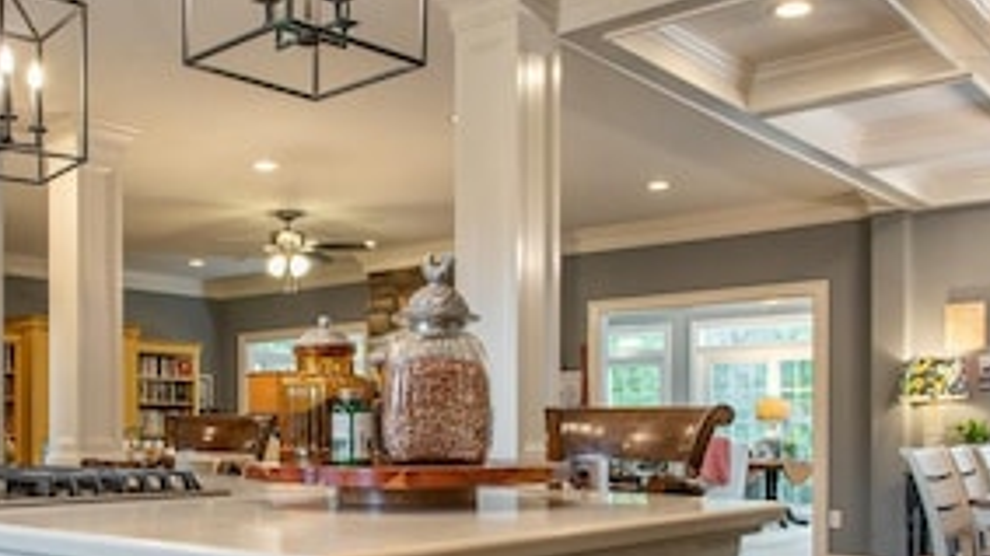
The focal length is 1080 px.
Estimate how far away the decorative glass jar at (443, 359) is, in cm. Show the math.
Edges: (437, 254), (437, 464)
True size ≈ 30.2 cm
Size in the image = 464 - 254 = 210 px
Depth = focal length · true size / size in the image = 1080 · 30.2 / 210 = 155.3 cm
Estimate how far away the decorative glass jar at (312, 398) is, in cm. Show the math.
Edges: (329, 319), (293, 460)
True size ≈ 23.0 cm
Size in the image = √((329 - 293)² + (460 - 319)²) = 146 px
Depth = focal length · true size / size in the image = 1080 · 23.0 / 146 = 170.1 cm
